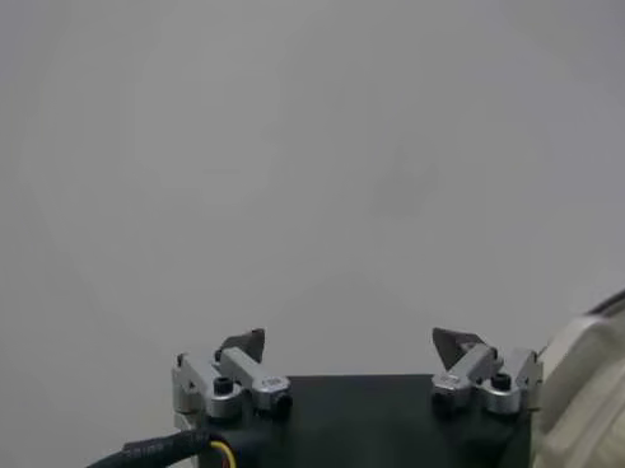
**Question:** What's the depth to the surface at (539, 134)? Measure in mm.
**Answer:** 573 mm

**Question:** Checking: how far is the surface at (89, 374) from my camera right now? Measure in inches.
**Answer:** 21.9 in

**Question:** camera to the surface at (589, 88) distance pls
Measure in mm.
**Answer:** 583 mm

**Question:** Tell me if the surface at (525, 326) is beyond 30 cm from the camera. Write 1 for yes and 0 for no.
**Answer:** 1

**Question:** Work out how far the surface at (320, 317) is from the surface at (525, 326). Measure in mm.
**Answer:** 273 mm

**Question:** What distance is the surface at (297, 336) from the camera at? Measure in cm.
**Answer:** 55.2 cm

